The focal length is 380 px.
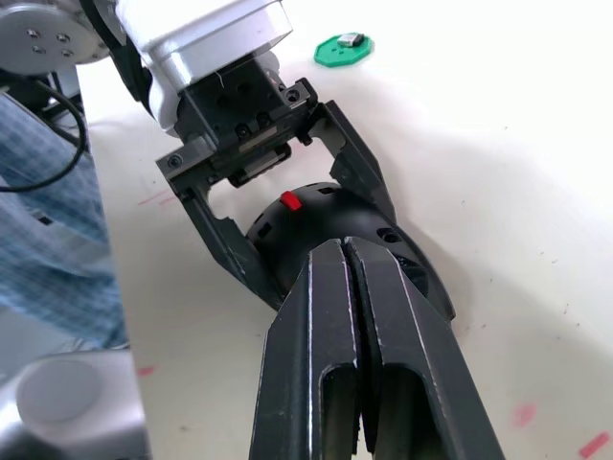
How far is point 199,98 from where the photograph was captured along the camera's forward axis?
153mm

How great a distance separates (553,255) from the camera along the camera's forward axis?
6.14 inches

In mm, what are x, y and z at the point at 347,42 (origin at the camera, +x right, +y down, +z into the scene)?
(34, -142, 289)

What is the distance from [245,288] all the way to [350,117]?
0.13 meters

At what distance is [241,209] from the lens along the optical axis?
0.21 meters

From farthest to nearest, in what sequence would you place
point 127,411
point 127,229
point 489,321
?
1. point 127,411
2. point 127,229
3. point 489,321

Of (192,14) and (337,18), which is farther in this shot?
(337,18)

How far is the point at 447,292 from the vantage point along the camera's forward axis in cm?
15.7

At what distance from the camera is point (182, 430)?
148mm

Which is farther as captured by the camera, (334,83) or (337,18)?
(337,18)

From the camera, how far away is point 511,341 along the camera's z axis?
140 mm

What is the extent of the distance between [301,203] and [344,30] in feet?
0.69

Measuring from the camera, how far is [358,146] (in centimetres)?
18.1

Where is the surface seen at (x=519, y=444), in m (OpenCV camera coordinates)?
(0.072, 0.073, 0.120)

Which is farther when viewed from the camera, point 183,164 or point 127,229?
point 127,229

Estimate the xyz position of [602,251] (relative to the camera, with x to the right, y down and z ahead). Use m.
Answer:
(0.125, 0.011, 0.152)

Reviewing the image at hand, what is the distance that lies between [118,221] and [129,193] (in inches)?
0.99

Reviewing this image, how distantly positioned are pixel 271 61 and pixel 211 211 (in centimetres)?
7.5

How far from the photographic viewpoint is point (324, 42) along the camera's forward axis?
0.30 meters

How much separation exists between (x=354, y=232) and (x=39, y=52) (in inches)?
7.66

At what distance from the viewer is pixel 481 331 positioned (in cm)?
14.5

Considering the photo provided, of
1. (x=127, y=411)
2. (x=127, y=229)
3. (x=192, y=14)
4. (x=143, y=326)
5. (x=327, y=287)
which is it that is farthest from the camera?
(x=127, y=411)
